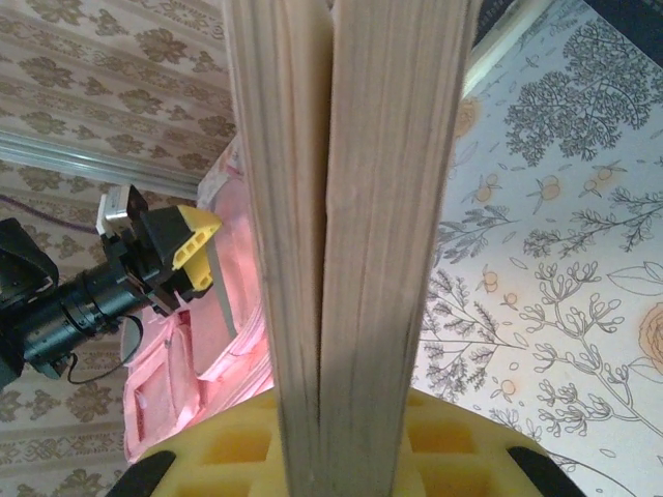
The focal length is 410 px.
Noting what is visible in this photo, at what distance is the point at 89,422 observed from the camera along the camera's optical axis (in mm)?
704

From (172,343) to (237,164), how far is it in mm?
353

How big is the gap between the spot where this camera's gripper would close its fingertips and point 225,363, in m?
0.32

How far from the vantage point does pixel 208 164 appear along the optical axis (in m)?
0.89

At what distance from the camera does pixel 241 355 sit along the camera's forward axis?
38.1cm

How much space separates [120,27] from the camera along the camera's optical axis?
559 millimetres

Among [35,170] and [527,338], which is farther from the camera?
[35,170]

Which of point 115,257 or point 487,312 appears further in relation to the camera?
point 115,257

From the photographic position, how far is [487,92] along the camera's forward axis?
29.4 cm

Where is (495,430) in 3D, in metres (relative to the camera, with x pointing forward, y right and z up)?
(0.067, 0.027, -0.031)

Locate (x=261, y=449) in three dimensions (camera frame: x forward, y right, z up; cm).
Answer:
(7.1, -1.3, -3.6)

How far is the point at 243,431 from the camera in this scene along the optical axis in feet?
0.23

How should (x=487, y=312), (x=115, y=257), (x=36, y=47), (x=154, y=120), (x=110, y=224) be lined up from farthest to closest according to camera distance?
(x=154, y=120) → (x=36, y=47) → (x=110, y=224) → (x=115, y=257) → (x=487, y=312)

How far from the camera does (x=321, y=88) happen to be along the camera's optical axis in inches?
1.77

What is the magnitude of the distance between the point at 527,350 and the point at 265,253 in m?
0.24

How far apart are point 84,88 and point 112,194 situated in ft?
1.22

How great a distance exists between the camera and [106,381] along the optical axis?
0.74 metres

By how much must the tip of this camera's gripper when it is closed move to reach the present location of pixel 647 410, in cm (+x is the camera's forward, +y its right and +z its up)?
(9.8, 14.9, -4.2)

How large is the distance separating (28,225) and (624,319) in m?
0.90

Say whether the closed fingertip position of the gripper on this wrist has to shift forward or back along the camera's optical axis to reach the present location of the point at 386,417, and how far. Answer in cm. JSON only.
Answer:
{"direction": "back", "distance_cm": 3.9}

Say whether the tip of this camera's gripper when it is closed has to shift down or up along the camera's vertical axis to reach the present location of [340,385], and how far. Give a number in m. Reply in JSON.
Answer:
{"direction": "up", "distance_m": 0.018}

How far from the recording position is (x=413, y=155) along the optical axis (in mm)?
44

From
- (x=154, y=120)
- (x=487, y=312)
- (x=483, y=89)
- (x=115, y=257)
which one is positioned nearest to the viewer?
(x=487, y=312)

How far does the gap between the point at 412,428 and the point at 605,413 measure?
0.19 meters

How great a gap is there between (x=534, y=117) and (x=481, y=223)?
0.08 m

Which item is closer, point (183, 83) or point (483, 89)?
point (483, 89)

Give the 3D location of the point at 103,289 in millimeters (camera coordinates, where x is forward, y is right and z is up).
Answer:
(355, -205, -36)
